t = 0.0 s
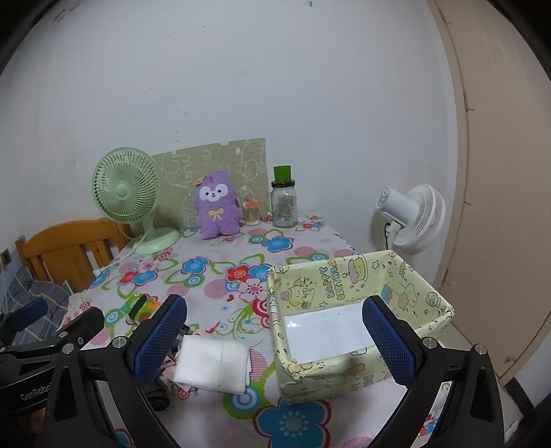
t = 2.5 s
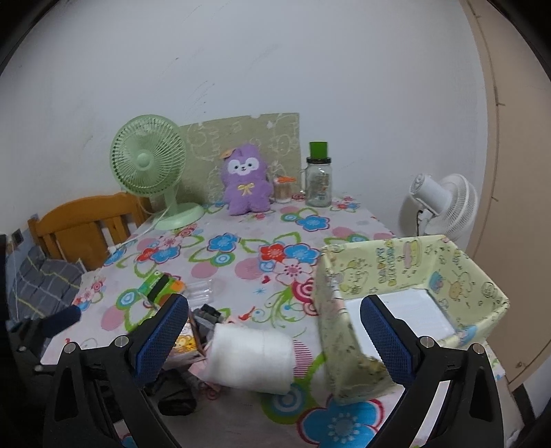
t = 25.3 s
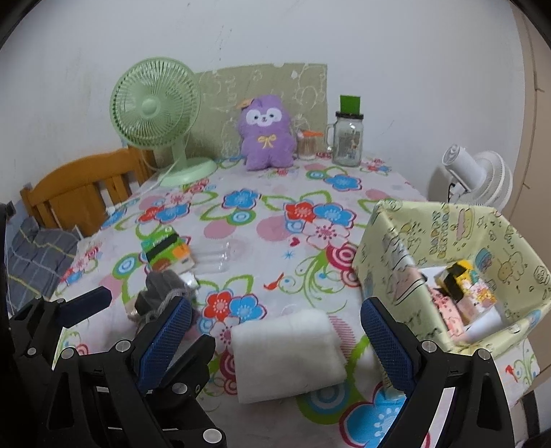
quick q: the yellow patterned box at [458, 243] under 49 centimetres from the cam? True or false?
true
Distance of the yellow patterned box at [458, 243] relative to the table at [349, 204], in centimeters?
20.9
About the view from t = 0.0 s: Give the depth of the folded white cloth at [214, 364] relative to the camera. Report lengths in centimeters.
21.1
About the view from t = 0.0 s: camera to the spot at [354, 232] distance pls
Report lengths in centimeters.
87.1
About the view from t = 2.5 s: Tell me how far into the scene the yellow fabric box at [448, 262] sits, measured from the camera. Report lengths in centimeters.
21.5
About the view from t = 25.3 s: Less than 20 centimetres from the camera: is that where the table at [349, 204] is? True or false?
false
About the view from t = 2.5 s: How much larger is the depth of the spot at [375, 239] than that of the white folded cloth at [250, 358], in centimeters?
23.8
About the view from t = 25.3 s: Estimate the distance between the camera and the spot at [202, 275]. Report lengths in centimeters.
25.9
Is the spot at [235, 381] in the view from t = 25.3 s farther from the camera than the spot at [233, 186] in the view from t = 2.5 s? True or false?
false
